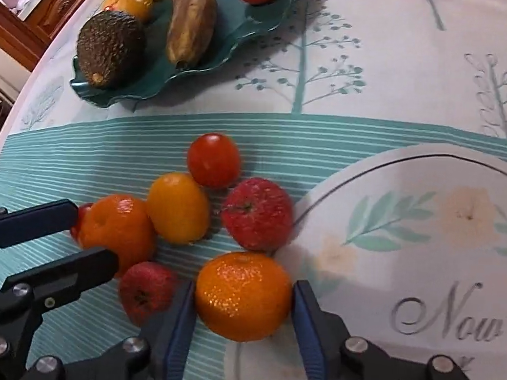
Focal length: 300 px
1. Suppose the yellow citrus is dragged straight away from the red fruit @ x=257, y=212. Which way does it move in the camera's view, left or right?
left
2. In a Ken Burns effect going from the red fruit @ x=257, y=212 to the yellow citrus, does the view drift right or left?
left
